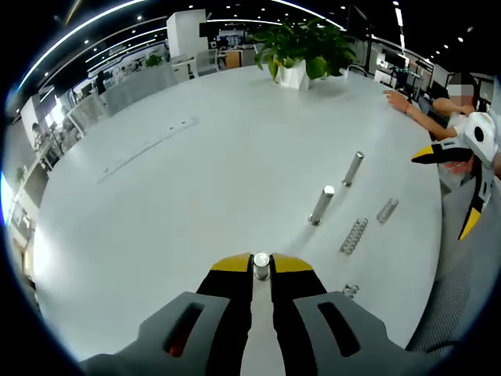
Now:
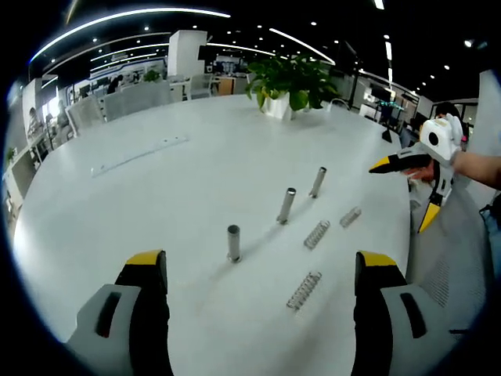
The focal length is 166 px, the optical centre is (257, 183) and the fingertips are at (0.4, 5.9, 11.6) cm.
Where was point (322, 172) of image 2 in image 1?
[358, 158]
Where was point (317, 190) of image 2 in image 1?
[351, 178]
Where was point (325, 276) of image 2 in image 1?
[362, 289]
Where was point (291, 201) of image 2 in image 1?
[327, 202]
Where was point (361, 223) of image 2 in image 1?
[397, 216]
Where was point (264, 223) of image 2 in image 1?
[294, 223]
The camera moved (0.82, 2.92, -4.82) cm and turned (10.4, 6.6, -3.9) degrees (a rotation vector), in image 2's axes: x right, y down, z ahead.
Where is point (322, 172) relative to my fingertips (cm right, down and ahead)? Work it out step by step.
In image 1: (358, 158)
Lens distortion: too large to triangulate
Estimated depth ≈ 25.1 cm
Right of the camera ≈ 10.3 cm
Down from the camera ≈ -1.7 cm
Offset = (right, down, depth) − fingertips = (10.3, -1.7, 25.1) − (0.4, 5.9, 11.6) = (9.9, -7.6, 13.5) cm
Between the fingers? no
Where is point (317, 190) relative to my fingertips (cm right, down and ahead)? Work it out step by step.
In image 1: (351, 178)
Lens distortion: large, but it has little effect on this depth
Corrected for the turn = (351, 178) rotated by (-10.4, -6.6, 3.9) degrees = (327, 213)
Parallax in y = 213 − 190 = 23 px
Pixels from centre = 213 − 183 = 30 px
Depth = (focal length × move down − pixels from centre × move ahead) / parallax = (166 × 2.92 − 30 × (-4.82)) / 23 = (484.72 − (-144.6)) / 23 = 629.32 / 23 = 27.4 cm
Right of the camera ≈ 10.4 cm
Down from the camera ≈ 1.3 cm
Offset = (right, down, depth) − fingertips = (10.4, 1.3, 27.4) − (0.4, 5.9, 11.6) = (10.0, -4.6, 15.8) cm
Between the fingers? no
